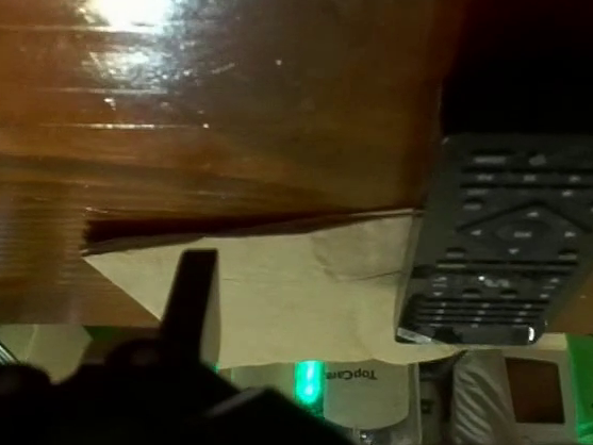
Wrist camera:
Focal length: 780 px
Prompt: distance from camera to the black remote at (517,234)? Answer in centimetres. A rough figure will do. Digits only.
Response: 21

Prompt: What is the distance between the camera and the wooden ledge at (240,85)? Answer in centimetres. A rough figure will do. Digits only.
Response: 20

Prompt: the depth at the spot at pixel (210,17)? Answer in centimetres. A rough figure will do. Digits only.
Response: 18

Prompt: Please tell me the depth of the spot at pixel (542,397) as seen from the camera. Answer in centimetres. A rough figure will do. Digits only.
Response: 215

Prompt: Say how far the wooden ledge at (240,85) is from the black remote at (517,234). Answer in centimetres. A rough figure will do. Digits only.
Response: 8

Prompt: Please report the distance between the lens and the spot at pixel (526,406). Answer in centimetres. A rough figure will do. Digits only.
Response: 215

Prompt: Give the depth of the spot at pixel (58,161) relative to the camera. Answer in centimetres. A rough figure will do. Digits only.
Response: 24

